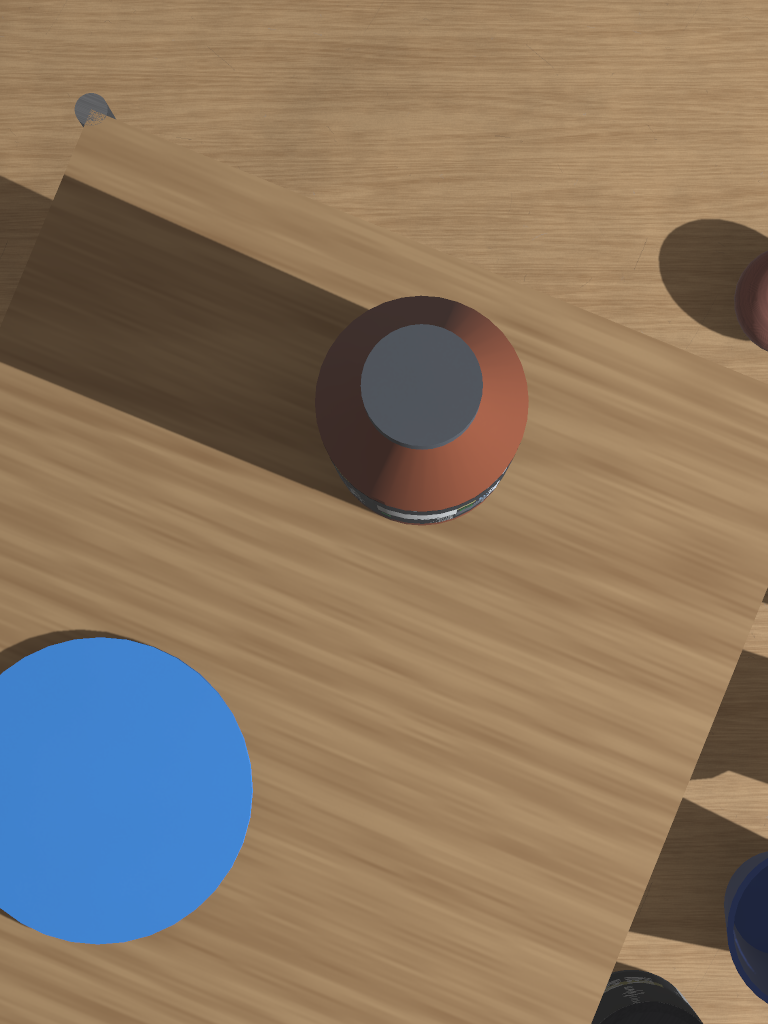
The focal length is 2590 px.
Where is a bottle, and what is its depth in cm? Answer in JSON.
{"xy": [421, 408], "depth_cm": 63.5}
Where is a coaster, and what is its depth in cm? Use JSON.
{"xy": [115, 790], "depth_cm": 78.4}
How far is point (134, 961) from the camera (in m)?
0.786
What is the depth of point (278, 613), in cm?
79.0
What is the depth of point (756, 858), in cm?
127.6
